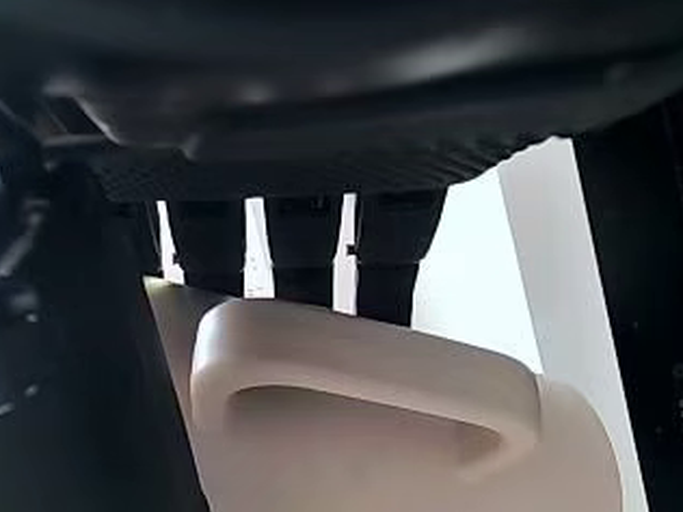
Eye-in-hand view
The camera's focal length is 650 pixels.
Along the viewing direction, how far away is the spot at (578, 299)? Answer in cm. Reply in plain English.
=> The distance from the camera to the spot at (578, 299) is 38.3 cm.
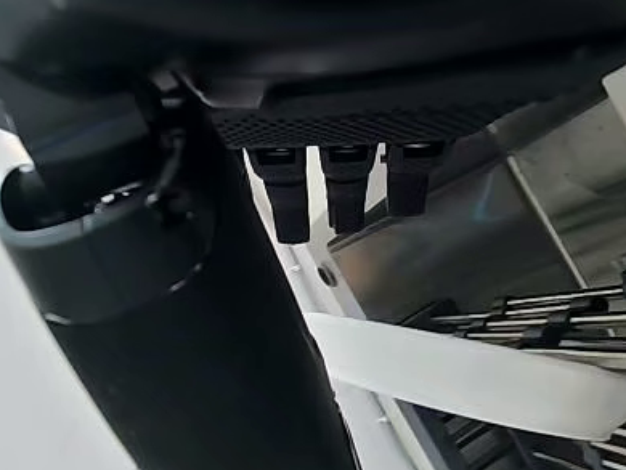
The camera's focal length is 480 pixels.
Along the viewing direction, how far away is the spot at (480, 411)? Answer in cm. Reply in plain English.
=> The distance from the camera to the spot at (480, 411) is 19.8 cm.
